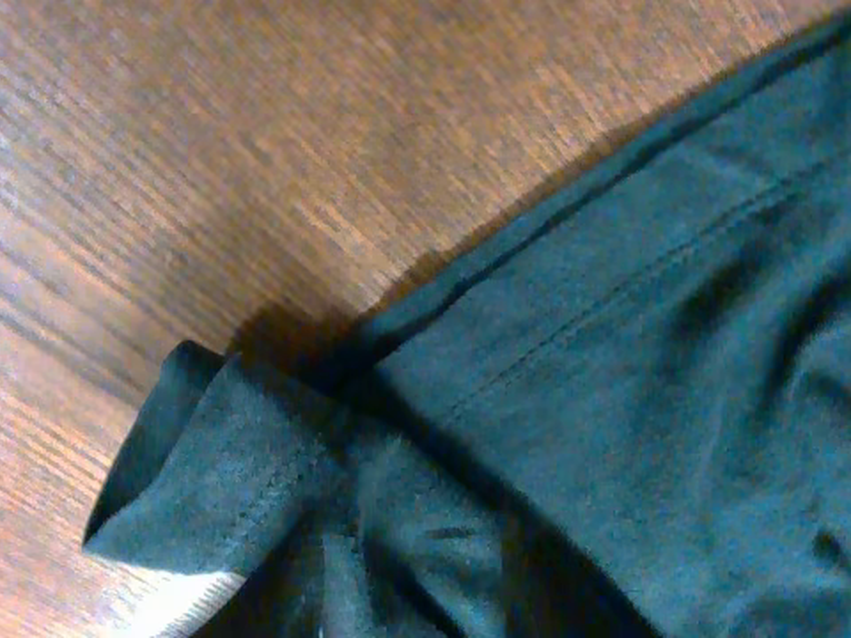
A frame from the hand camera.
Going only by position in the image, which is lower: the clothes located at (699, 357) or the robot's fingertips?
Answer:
the robot's fingertips
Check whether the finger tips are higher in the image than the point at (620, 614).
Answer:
yes
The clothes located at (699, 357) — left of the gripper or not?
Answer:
no
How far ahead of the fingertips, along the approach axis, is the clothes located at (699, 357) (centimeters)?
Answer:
~4.8 cm
